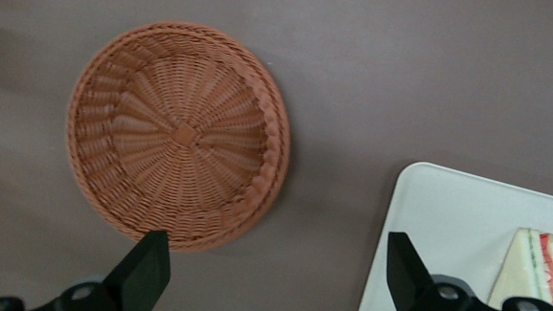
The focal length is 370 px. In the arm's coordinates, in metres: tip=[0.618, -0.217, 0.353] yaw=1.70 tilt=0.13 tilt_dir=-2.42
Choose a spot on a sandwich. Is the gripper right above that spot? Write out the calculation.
Sandwich: pixel (536, 264)
Spot straight below the gripper: (317, 139)
Error right in the image ≈ 0.278 m
Error up in the image ≈ -0.157 m
Image right, in the arm's axes = (cos(yaw), sin(yaw)) = (cos(1.70), sin(1.70)) = (-0.129, 0.992)
Image up, in the arm's axes = (-sin(yaw), cos(yaw)) = (-0.992, -0.129)
Move = error right · image right + error up · image up = 0.278 · (-0.129, 0.992) + (-0.157) · (-0.992, -0.129) = (0.120, 0.296) m
Target = tip + move = (0.618, -0.217) + (0.120, 0.296) = (0.738, 0.079) m
Length of the move = √(0.120² + 0.296²) = 0.319 m
Lined up (within 0.02 m)? 0.319 ≥ 0.02, so no
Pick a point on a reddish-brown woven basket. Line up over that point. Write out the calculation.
Reddish-brown woven basket: pixel (177, 135)
Spot straight below the gripper: (317, 139)
Error right in the image ≈ -0.192 m
Error up in the image ≈ 0.009 m
Image right, in the arm's axes = (cos(yaw), sin(yaw)) = (cos(1.70), sin(1.70)) = (-0.129, 0.992)
Image up, in the arm's axes = (-sin(yaw), cos(yaw)) = (-0.992, -0.129)
Move = error right · image right + error up · image up = -0.192 · (-0.129, 0.992) + 0.009 · (-0.992, -0.129) = (0.016, -0.192) m
Target = tip + move = (0.618, -0.217) + (0.016, -0.192) = (0.634, -0.409) m
Length of the move = √(0.016² + (-0.192)²) = 0.193 m
Lined up before moving (within 0.02 m)? 0.193 ≥ 0.02, so no
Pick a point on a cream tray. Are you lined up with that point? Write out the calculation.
Cream tray: pixel (450, 236)
Spot straight below the gripper: (317, 139)
Error right in the image ≈ 0.180 m
Error up in the image ≈ -0.134 m
Image right, in the arm's axes = (cos(yaw), sin(yaw)) = (cos(1.70), sin(1.70)) = (-0.129, 0.992)
Image up, in the arm's axes = (-sin(yaw), cos(yaw)) = (-0.992, -0.129)
Move = error right · image right + error up · image up = 0.180 · (-0.129, 0.992) + (-0.134) · (-0.992, -0.129) = (0.110, 0.196) m
Target = tip + move = (0.618, -0.217) + (0.110, 0.196) = (0.728, -0.021) m
Length of the move = √(0.110² + 0.196²) = 0.225 m
Lined up (within 0.02 m)? 0.225 ≥ 0.02, so no
